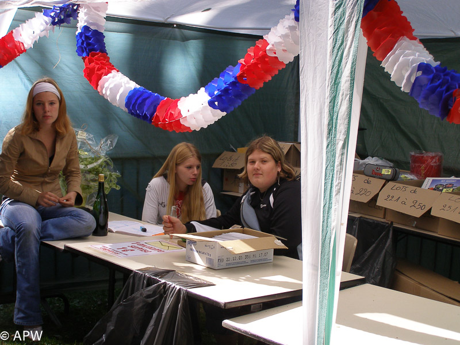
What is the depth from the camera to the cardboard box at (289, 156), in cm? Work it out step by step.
Opposite edges: (292, 142), (292, 166)
Real size parallel to the image plane ~ 22.7 cm
Size in the image = 166 - 142 = 24 px
Focal length ~ 490 px
Depth = focal length * real size / size in the image = 490 * 22.7 / 24 = 463.5 cm
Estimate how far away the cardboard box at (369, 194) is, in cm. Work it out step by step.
Opposite edges: (362, 173), (362, 214)
Real size parallel to the image plane ~ 32.2 cm
Size in the image = 214 - 173 = 41 px
Depth = focal length * real size / size in the image = 490 * 32.2 / 41 = 384.8 cm
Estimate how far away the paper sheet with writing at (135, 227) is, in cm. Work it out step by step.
Opposite edges: (108, 224), (163, 232)
Real size parallel to the image plane ~ 34.1 cm
Size in the image = sqrt((163 - 108)**2 + (232 - 224)**2) = 56 px
Depth = focal length * real size / size in the image = 490 * 34.1 / 56 = 298.4 cm
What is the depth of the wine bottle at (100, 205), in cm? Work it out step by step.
Opposite edges: (99, 174), (101, 236)
Real size parallel to the image plane ~ 36.6 cm
Size in the image = sqrt((101 - 99)**2 + (236 - 174)**2) = 62 px
Depth = focal length * real size / size in the image = 490 * 36.6 / 62 = 289.3 cm
